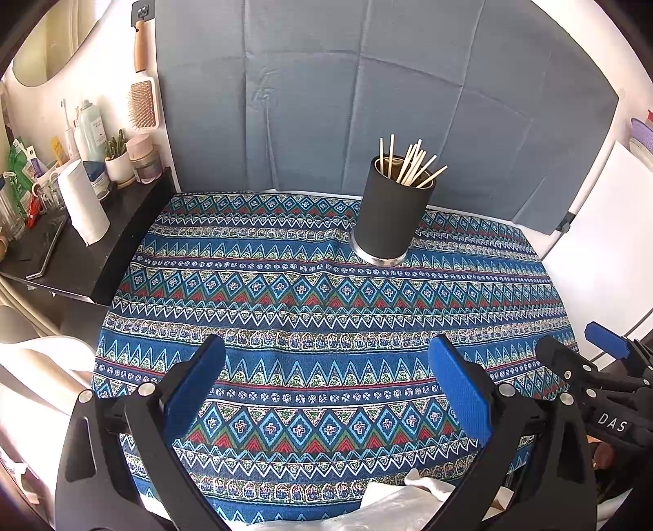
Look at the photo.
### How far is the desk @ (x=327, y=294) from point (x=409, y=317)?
13.9 cm.

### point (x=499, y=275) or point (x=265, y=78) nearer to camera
Point (x=265, y=78).

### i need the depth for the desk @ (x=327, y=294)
38.9 cm.

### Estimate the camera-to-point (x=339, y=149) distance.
46.8 cm.

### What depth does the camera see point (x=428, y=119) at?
40.2 cm.

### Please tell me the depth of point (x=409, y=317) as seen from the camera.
38.3 cm.

